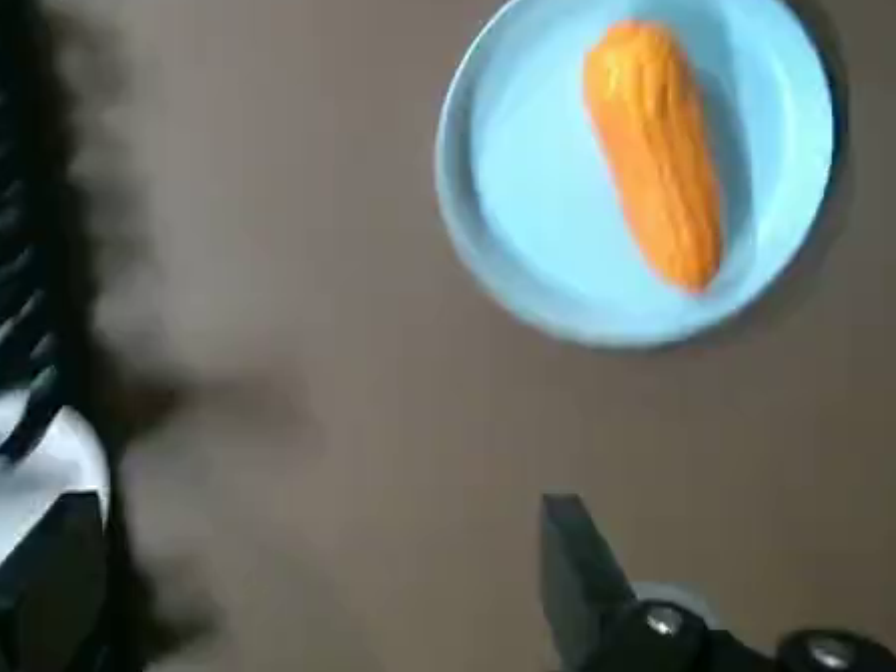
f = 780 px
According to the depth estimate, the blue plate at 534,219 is 39 centimeters from the camera.
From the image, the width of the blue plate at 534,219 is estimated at 19 centimeters.
